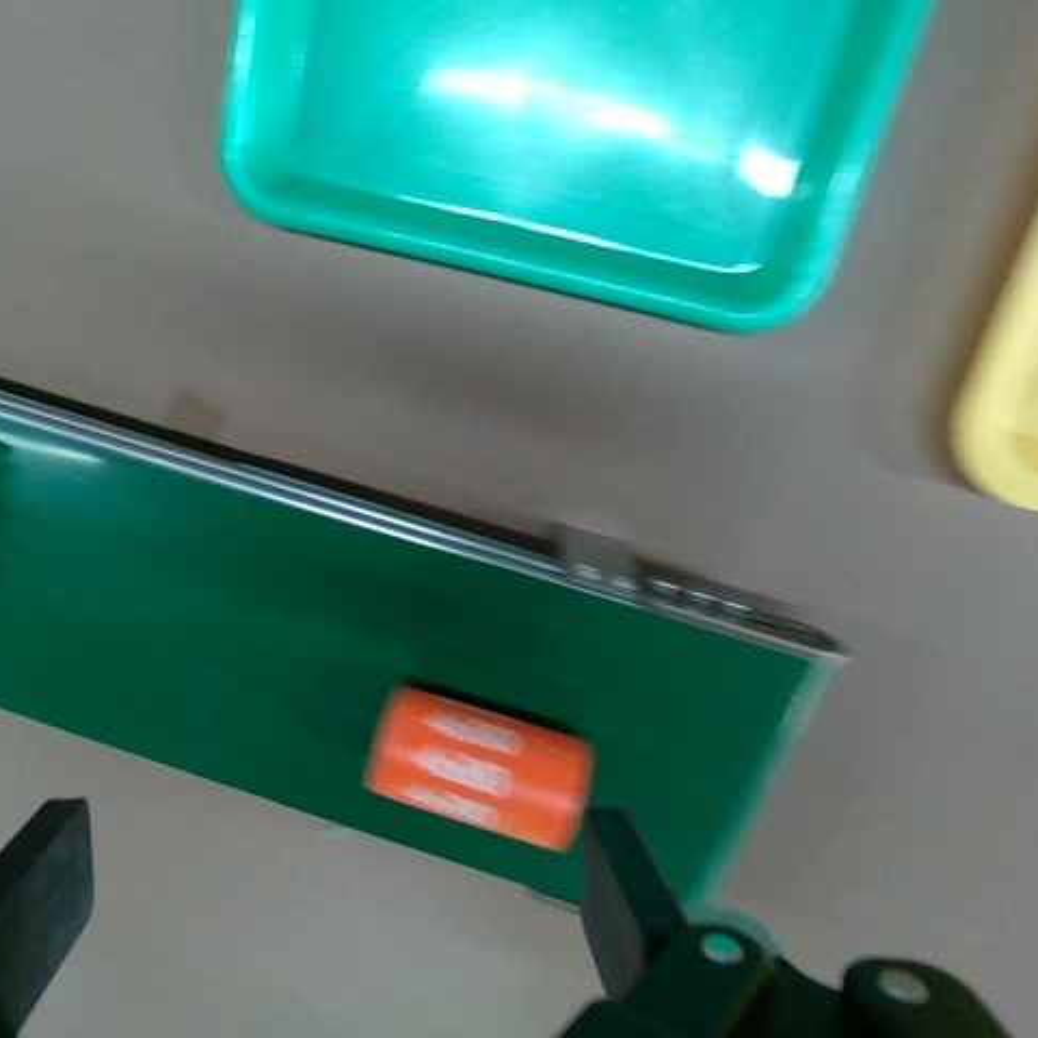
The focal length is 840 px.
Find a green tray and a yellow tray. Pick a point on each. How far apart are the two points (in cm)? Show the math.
Green tray: pixel (660, 156), depth ~ 34.1 cm
Yellow tray: pixel (1021, 409), depth ~ 34.4 cm
Gap in the image plane ~ 18.3 cm
Depth gap = 34.4 - 34.1 = 0.3 cm
Straight-line distance = sqrt(gap in the image plane**2 + depth gap**2) = sqrt(18.3**2 + 0.3**2) = 18.3 cm
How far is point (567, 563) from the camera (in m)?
0.353
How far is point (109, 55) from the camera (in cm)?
36.8
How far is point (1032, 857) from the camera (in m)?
0.407
